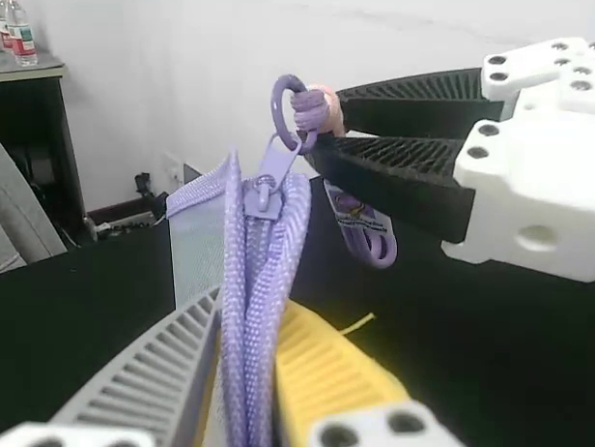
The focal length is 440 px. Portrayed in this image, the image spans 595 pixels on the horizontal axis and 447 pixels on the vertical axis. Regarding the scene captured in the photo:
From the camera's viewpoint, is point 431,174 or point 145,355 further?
point 431,174

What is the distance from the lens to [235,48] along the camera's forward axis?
1.105 meters

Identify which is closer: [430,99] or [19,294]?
[430,99]

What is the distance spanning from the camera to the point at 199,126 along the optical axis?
1.386 metres

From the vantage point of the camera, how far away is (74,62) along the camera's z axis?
1.513m

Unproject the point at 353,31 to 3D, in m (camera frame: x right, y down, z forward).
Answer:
(0.103, -0.355, 0.811)

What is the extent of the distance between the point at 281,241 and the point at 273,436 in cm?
4.4

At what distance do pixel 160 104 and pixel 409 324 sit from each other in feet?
4.513

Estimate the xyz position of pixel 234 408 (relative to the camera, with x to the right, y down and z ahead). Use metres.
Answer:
(-0.014, 0.040, 0.096)

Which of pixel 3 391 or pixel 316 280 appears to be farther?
pixel 316 280

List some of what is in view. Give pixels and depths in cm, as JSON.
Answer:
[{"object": "zip slider", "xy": [263, 190], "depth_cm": 11.9}]

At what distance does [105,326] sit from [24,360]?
0.072m

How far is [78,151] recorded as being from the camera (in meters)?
1.665

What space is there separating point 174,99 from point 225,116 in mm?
328

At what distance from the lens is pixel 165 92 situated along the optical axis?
149.6 cm

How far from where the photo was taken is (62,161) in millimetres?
1558

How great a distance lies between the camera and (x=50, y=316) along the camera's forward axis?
435 mm

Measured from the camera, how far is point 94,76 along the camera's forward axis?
5.135ft
